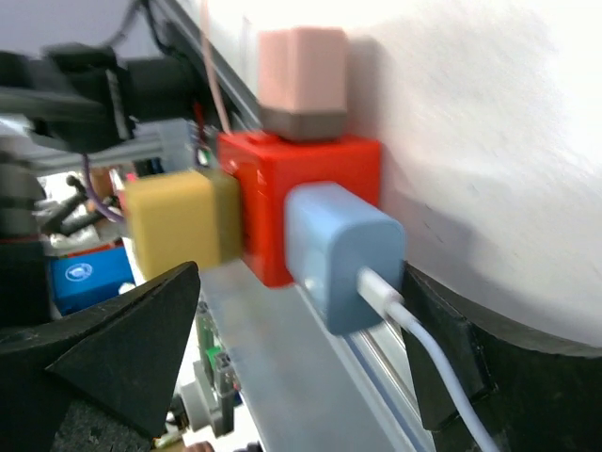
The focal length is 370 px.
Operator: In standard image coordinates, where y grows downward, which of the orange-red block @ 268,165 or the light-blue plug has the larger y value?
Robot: the light-blue plug
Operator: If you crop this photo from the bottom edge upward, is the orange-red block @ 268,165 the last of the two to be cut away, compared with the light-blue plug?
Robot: yes
